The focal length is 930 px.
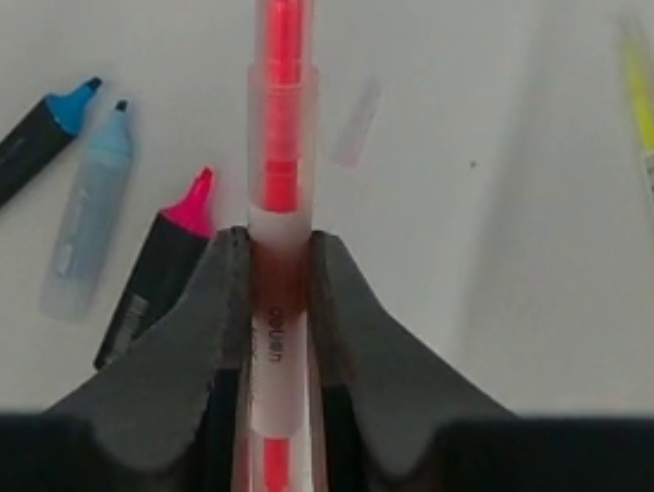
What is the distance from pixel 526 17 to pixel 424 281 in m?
0.110

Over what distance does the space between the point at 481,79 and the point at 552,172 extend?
0.155 ft

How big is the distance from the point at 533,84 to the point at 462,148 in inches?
1.44

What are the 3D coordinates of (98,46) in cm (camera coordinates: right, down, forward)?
(-11.2, -9.7, 44.4)

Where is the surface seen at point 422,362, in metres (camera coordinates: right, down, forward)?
(0.009, 0.011, 0.095)

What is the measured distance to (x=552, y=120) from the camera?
351 mm

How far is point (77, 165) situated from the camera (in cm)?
43.8

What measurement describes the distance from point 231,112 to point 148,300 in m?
0.089

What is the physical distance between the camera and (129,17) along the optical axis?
0.439 m

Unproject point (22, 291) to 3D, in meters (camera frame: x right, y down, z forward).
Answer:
(-0.144, 0.021, 0.441)

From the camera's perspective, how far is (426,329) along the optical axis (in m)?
0.361

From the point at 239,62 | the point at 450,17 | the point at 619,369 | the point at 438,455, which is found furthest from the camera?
the point at 239,62

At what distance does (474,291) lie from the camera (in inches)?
13.98

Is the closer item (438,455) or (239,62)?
(438,455)

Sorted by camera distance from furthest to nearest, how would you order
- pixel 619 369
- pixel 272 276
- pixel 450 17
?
pixel 450 17
pixel 619 369
pixel 272 276

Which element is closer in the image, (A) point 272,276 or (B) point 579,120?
(A) point 272,276

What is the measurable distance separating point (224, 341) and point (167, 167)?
0.324m

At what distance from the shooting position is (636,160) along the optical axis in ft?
1.107

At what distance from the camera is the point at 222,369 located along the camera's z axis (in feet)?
0.311

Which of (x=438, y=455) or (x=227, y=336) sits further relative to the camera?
(x=227, y=336)

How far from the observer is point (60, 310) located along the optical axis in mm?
420

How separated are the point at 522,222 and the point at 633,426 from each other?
32.2 centimetres

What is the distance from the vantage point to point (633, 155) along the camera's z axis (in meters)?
0.338
